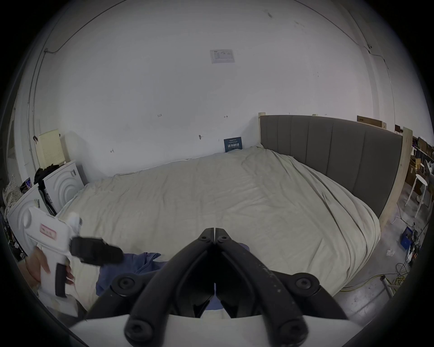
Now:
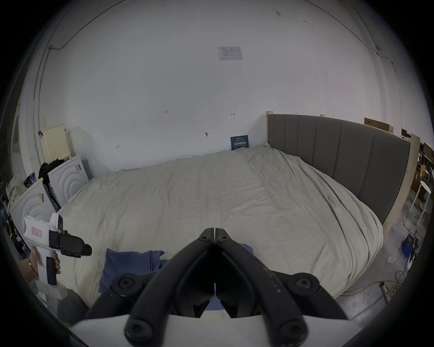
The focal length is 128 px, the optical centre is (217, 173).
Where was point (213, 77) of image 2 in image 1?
[206, 80]
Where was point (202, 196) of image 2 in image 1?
[197, 198]
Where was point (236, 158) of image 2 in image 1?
[229, 160]
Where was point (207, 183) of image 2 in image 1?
[202, 185]
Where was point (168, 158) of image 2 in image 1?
[163, 162]
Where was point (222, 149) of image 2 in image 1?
[215, 152]
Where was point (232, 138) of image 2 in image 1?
[225, 140]
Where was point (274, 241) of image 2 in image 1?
[270, 239]
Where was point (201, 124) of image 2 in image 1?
[194, 127]
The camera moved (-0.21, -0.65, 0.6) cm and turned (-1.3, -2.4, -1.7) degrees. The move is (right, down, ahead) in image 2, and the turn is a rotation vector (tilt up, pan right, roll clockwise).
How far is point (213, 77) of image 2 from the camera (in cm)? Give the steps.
In image 1: (206, 80)
Lens distortion: too large to triangulate
Depth by eye ≈ 95.6 cm
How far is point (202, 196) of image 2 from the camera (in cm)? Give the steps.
In image 1: (197, 198)
Lens distortion: small
With the camera's turn undone = (197, 198) rotated by (1.3, 2.4, 1.7) degrees = (202, 194)
Disparity in y = 194 − 196 = -2 px, too small to triangulate
Depth by eye ≈ 55.1 cm
